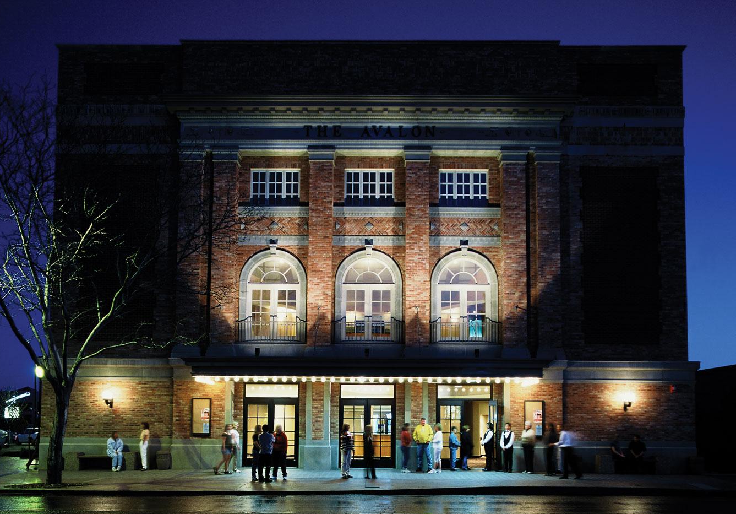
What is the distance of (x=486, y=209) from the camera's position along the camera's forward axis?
29.6m

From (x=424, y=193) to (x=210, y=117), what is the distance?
7815 mm

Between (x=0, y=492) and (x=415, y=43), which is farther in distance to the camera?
(x=415, y=43)

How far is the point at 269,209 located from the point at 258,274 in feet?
7.52

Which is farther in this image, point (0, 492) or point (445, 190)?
point (445, 190)

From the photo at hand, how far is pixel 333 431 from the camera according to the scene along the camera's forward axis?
1130 inches

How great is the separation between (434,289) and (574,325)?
4927 millimetres

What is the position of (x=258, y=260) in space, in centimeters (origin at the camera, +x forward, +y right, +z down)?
(2969, -379, 11)

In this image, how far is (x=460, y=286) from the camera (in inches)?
1161

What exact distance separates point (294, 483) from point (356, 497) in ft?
11.4

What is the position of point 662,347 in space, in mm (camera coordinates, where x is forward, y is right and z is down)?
(29030, 10023, 3072)

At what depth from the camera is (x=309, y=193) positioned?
29.8m

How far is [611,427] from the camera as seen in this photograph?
28592 millimetres

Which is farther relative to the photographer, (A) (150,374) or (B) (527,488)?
(A) (150,374)

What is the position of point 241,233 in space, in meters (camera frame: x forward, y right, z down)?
(29.66, -4.37, -0.80)

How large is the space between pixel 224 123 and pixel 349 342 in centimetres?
871

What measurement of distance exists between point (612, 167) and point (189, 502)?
60.4ft

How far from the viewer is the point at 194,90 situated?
30.0 meters

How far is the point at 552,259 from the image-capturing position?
28821 mm

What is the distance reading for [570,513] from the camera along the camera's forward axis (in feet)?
57.0

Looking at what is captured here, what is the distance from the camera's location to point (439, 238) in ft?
96.8
